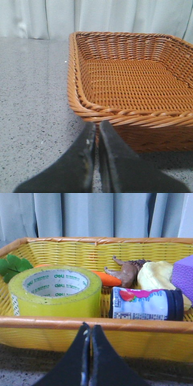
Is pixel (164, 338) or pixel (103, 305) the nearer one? pixel (164, 338)
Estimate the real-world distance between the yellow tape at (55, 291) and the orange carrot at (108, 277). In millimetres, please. 87 mm
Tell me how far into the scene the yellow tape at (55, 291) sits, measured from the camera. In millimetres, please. 287 mm
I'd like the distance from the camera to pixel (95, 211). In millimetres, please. 581 mm
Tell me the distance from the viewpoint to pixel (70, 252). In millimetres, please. 399 mm
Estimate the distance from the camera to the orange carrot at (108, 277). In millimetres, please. 314 mm
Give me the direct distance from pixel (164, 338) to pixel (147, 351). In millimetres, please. 30 mm
